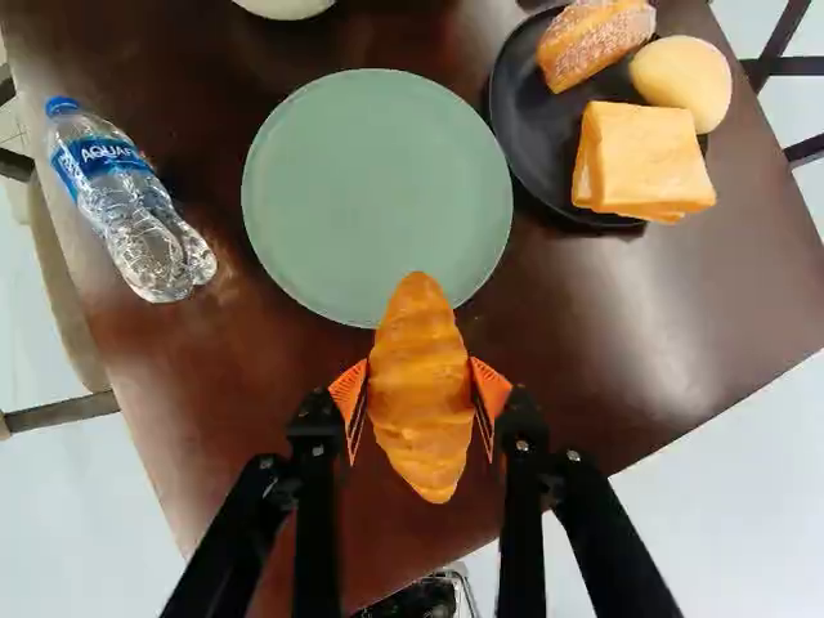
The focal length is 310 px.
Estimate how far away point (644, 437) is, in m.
0.322
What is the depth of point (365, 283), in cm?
29.6
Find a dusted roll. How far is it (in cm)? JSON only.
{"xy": [596, 43], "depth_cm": 28.4}
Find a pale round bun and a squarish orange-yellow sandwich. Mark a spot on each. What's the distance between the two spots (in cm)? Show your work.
Pale round bun: pixel (681, 79), depth ~ 29.5 cm
Squarish orange-yellow sandwich: pixel (643, 162), depth ~ 28.9 cm
Gap in the image plane ~ 10.2 cm
Depth gap = 29.5 - 28.9 = 0.6 cm
Distance = sqrt(gap in the image plane**2 + depth gap**2) = sqrt(10.2**2 + 0.6**2) = 10.2 cm
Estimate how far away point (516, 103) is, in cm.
32.8
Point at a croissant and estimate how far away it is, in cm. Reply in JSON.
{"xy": [422, 393], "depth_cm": 16.7}
